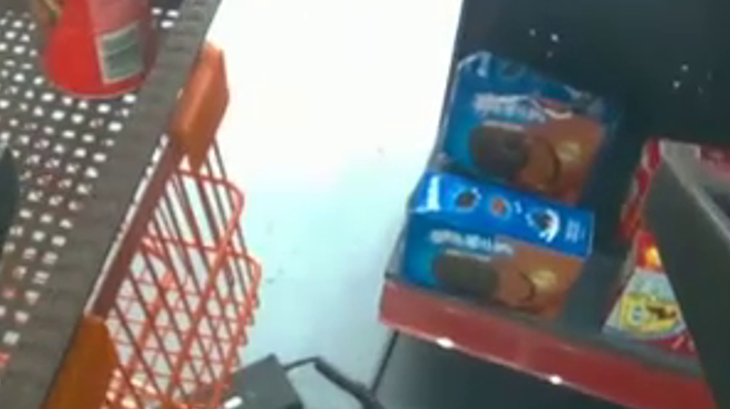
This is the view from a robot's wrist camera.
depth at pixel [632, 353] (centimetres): 66.9
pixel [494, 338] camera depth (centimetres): 69.0
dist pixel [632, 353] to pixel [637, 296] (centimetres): 5.6
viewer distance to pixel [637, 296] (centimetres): 64.2
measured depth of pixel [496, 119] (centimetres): 76.0
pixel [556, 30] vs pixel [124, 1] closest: pixel [124, 1]
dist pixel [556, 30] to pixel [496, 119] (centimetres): 9.1
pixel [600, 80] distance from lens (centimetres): 74.4
